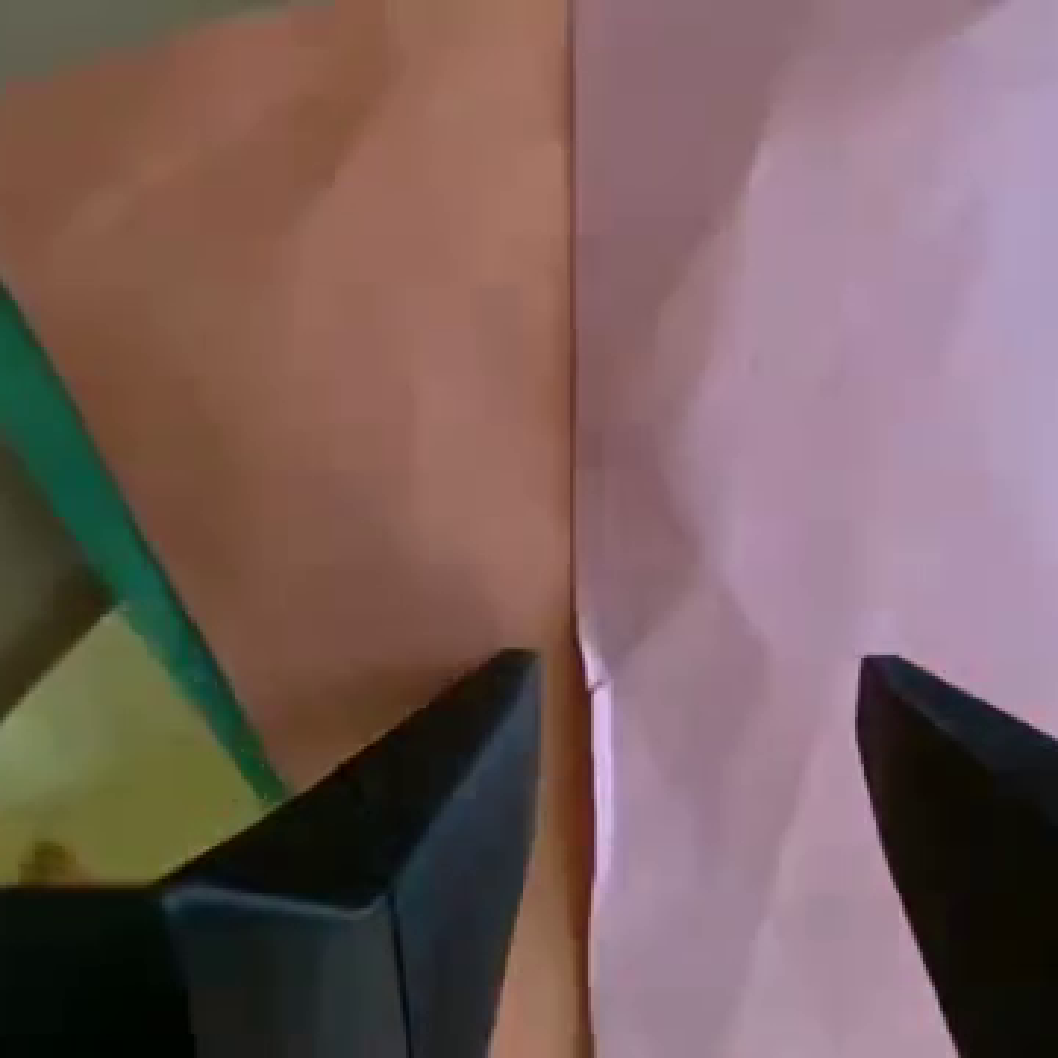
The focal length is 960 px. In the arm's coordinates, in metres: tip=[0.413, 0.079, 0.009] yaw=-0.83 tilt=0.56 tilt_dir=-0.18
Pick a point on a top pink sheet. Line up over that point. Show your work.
Top pink sheet: at (1030, 383)
Where the gripper would land: (645, 672)
Gap right in the picture ≈ 0.068 m
Gap up in the picture ≈ 0.041 m
Picture right, in the arm's axes = (cos(yaw), sin(yaw)) = (cos(-0.83), sin(-0.83)) = (0.675, -0.738)
Picture up, in the arm's axes = (-sin(yaw), cos(yaw)) = (0.738, 0.675)
Move = gap right × picture right + gap up × picture up = 0.068 × (0.675, -0.738) + 0.041 × (0.738, 0.675) = (0.076, -0.023) m
Target = tip + move = (0.413, 0.079) + (0.076, -0.023) = (0.489, 0.056) m
Length of the move = √(0.076² + (-0.023)²) = 0.079 m
Lined up before moving (within 0.02 m)? 0.079 ≥ 0.02, so no
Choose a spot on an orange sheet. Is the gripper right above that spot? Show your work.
Orange sheet: at (312, 383)
Where the gripper would land: (645, 672)
Gap right in the picture ≈ -0.041 m
Gap up in the picture ≈ 0.035 m
Picture right, in the arm's axes = (cos(yaw), sin(yaw)) = (cos(-0.83), sin(-0.83)) = (0.675, -0.738)
Picture up, in the arm's axes = (-sin(yaw), cos(yaw)) = (0.738, 0.675)
Move = gap right × picture right + gap up × picture up = -0.041 × (0.675, -0.738) + 0.035 × (0.738, 0.675) = (-0.002, 0.054) m
Target = tip + move = (0.413, 0.079) + (-0.002, 0.054) = (0.411, 0.133) m
Length of the move = √((-0.002)² + 0.054²) = 0.054 m
Lined up (within 0.02 m)? 0.054 ≥ 0.02, so no
